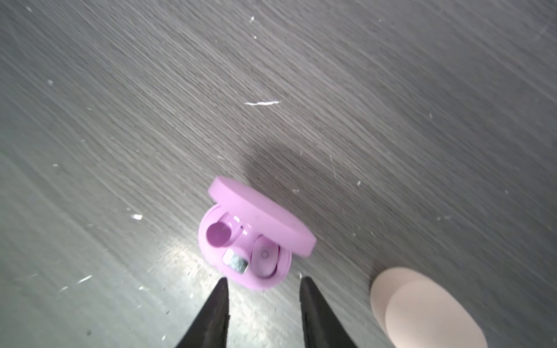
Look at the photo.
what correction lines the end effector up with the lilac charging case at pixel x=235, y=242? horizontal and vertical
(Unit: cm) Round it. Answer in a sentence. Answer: In its own frame, the gripper should go toward the lilac charging case at pixel x=235, y=242 by 2 cm left and 0 cm up.
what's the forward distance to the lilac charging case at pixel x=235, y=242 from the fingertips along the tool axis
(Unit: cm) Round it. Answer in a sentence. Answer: Looking down the gripper's axis, the fingertips are behind the lilac charging case at pixel x=235, y=242 by 3 cm.
